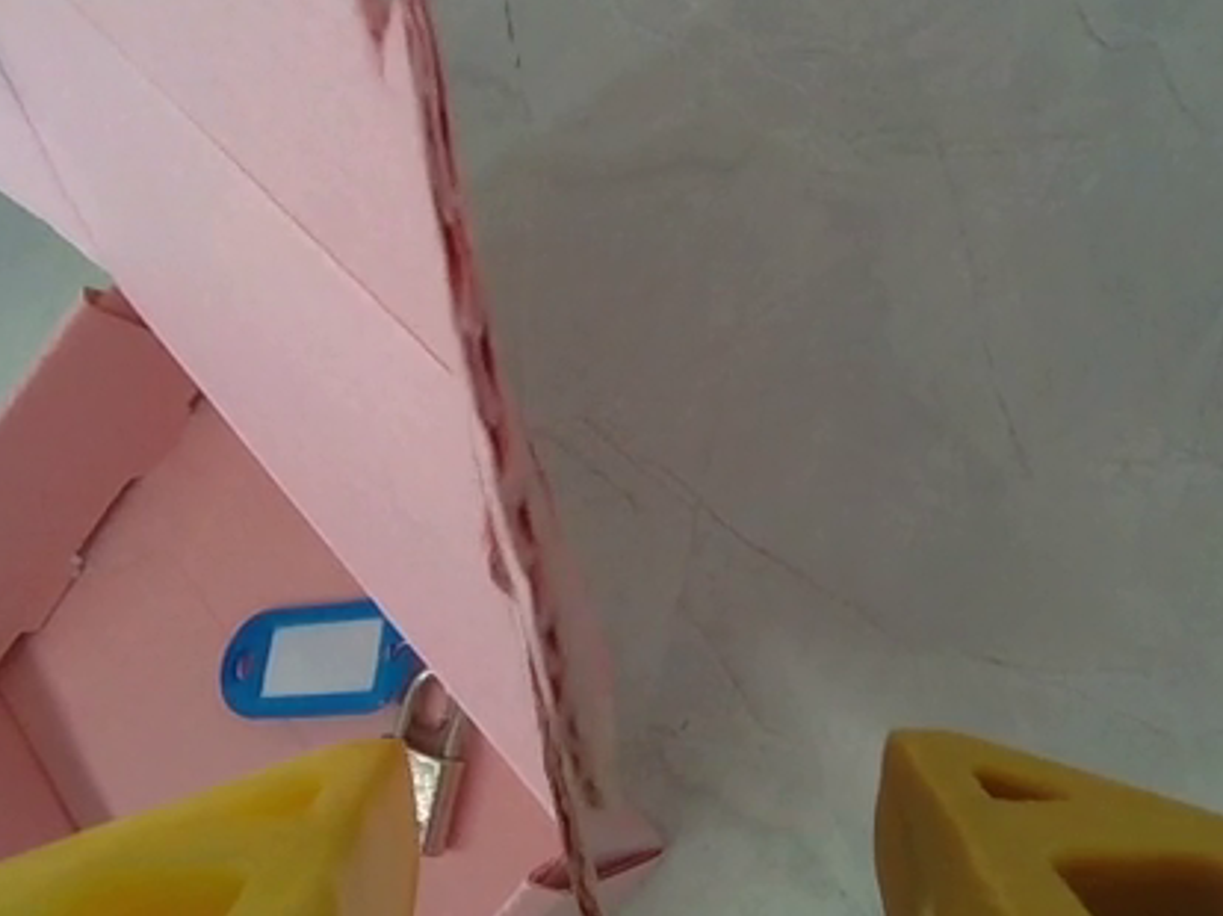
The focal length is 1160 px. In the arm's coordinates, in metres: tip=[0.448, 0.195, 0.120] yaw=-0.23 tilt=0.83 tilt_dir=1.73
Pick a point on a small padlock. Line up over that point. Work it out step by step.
Small padlock: at (438, 743)
Going straight down, the gripper lands at: (894, 757)
Error right in the image ≈ -0.087 m
Error up in the image ≈ 0.002 m
Image right, in the arm's axes = (cos(yaw), sin(yaw)) = (cos(-0.23), sin(-0.23)) = (0.974, -0.228)
Image up, in the arm's axes = (-sin(yaw), cos(yaw)) = (0.228, 0.974)
Move = error right × image right + error up × image up = -0.087 × (0.974, -0.228) + 0.002 × (0.228, 0.974) = (-0.084, 0.022) m
Goal = tip + move = (0.448, 0.195) + (-0.084, 0.022) = (0.364, 0.217) m
Length of the move = √((-0.084)² + 0.022²) = 0.087 m
Lined up before moving (within 0.02 m)? 0.087 ≥ 0.02, so no
